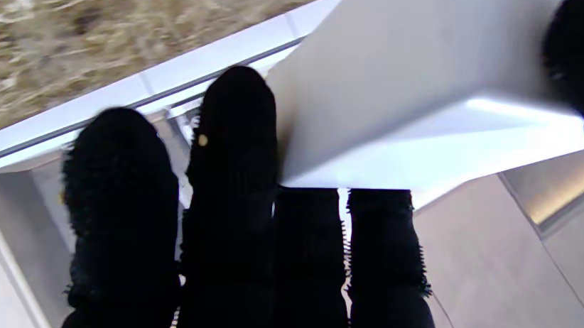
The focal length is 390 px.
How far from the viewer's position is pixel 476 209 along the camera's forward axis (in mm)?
649

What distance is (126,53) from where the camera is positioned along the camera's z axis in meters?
0.439

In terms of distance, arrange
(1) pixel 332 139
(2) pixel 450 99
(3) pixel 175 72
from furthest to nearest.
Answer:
(3) pixel 175 72
(1) pixel 332 139
(2) pixel 450 99

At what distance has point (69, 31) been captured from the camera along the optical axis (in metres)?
0.354

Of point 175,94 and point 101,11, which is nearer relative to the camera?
point 101,11

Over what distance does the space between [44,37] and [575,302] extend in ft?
2.712

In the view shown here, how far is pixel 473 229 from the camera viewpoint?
2.093 feet

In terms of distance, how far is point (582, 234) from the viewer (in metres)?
0.669

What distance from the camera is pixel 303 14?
59.4 cm

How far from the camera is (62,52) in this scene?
0.377m

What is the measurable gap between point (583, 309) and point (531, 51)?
0.769 metres

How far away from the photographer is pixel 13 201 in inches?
21.15

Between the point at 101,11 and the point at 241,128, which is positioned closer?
the point at 241,128

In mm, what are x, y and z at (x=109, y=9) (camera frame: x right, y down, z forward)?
(-160, -136, 351)

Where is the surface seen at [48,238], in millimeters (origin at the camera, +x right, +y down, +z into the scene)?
(-348, 107, 564)

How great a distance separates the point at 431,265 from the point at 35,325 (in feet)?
1.850

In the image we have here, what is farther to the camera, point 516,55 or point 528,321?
point 528,321

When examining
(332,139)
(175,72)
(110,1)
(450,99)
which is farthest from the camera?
(175,72)

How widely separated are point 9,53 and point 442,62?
0.390 m

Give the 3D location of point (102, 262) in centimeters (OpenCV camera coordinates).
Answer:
(-3.7, 1.9, 7.6)

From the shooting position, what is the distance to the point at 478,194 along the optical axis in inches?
25.86

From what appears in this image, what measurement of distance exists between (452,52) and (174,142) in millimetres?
565
